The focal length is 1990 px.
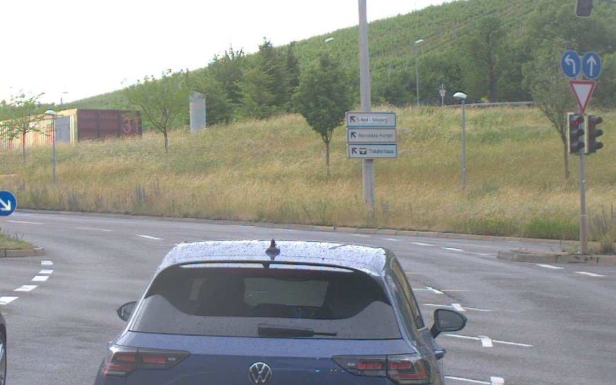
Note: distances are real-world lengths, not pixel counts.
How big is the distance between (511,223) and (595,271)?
1958cm

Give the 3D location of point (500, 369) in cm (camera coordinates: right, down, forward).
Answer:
(191, 175, 1987)

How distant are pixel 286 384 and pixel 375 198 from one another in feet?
196

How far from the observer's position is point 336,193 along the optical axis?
2824 inches

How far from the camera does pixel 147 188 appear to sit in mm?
78507

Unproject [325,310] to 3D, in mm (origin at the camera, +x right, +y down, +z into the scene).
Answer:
(82, 537, 9108)

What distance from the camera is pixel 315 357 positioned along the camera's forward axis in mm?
8940

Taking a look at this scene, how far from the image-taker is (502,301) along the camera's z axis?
29931 mm

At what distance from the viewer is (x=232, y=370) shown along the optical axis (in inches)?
351

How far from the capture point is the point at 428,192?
221 feet

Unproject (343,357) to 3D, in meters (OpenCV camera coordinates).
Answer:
(0.16, 0.74, 8.97)

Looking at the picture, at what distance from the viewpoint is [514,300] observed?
30180 millimetres

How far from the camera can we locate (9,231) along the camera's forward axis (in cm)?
5086

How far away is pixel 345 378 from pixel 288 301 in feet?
1.43

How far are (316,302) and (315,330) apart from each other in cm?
13

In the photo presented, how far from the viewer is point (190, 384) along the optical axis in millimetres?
8963
